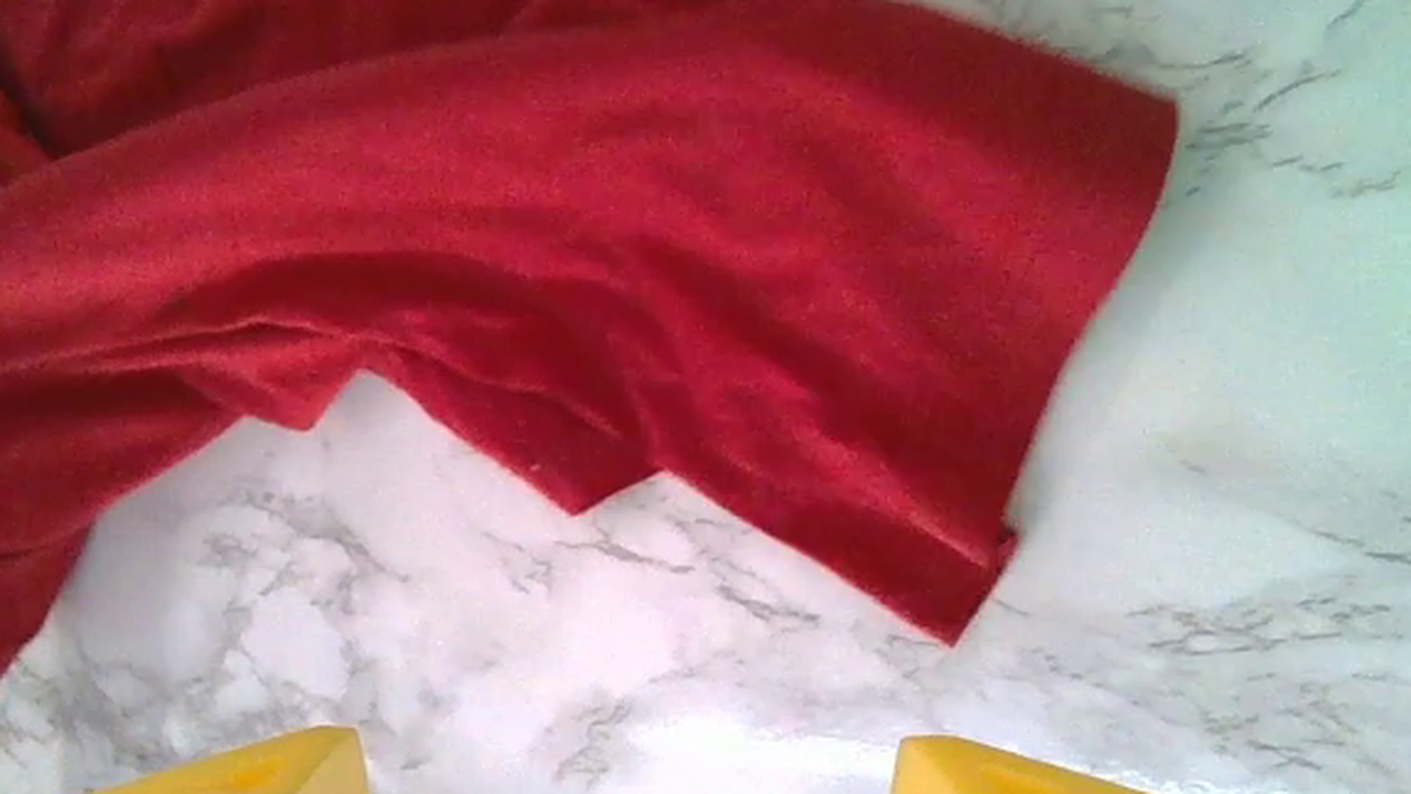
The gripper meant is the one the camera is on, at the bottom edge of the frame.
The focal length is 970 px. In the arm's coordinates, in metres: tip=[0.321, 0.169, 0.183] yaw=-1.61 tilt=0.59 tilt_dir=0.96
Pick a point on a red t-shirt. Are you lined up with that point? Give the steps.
Red t-shirt: at (578, 227)
Going straight down, the gripper lands at: (967, 482)
Offset right in the picture ≈ -0.101 m
Offset up in the picture ≈ 0.063 m
Picture right, in the arm's axes = (cos(yaw), sin(yaw)) = (cos(-1.61), sin(-1.61)) = (-0.039, -0.999)
Picture up, in the arm's axes = (-sin(yaw), cos(yaw)) = (0.999, -0.039)
Move = offset right × picture right + offset up × picture up = -0.101 × (-0.039, -0.999) + 0.063 × (0.999, -0.039) = (0.067, 0.098) m
Target = tip + move = (0.321, 0.169) + (0.067, 0.098) = (0.388, 0.267) m
Length of the move = √(0.067² + 0.098²) = 0.119 m
Lined up (within 0.02 m)? 0.119 ≥ 0.02, so no
